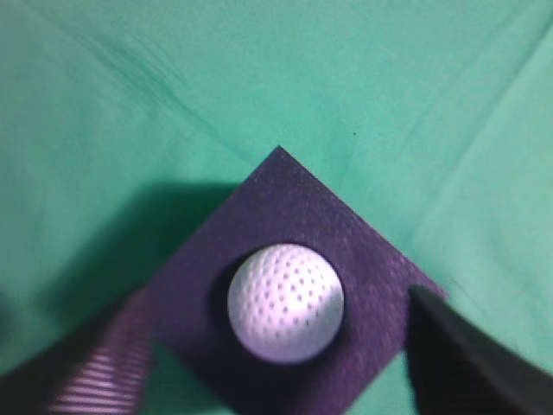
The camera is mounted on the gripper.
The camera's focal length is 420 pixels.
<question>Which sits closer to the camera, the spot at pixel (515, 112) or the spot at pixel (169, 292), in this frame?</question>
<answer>the spot at pixel (169, 292)</answer>
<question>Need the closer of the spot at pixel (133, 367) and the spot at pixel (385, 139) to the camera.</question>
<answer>the spot at pixel (133, 367)</answer>
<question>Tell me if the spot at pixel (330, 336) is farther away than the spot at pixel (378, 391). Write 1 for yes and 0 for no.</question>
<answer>0</answer>
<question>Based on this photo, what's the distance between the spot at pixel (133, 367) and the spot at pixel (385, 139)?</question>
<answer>approx. 18.5cm</answer>
